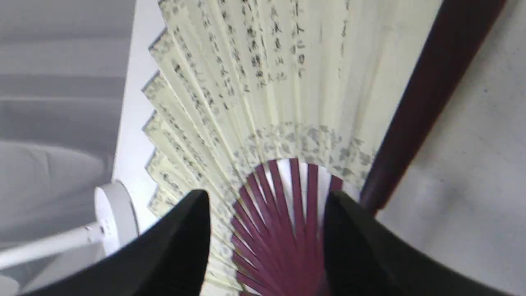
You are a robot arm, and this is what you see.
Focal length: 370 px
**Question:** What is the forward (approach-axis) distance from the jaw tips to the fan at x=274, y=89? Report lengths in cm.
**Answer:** 13.2

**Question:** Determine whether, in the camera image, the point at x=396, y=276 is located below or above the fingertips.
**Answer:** below

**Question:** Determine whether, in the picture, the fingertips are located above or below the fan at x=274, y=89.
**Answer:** below

